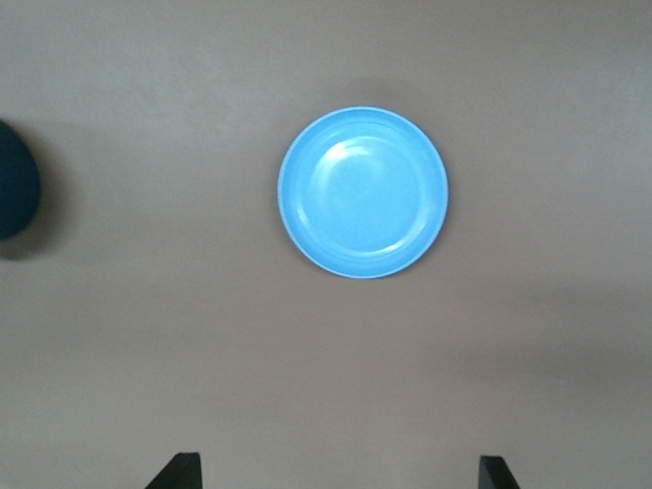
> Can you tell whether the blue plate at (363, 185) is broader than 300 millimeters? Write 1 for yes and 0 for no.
0
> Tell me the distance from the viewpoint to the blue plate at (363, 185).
Looking through the camera, the blue plate at (363, 185) is about 22.5 inches away.
